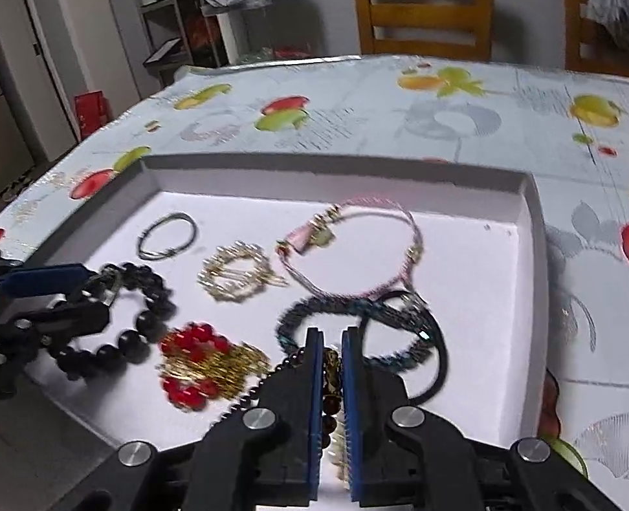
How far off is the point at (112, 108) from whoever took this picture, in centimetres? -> 213.7
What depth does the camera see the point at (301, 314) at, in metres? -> 0.195
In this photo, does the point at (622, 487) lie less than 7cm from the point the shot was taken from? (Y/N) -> N.
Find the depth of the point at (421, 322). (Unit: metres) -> 0.176
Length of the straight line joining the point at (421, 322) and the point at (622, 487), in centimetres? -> 12.0
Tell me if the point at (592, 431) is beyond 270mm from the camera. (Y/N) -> N.
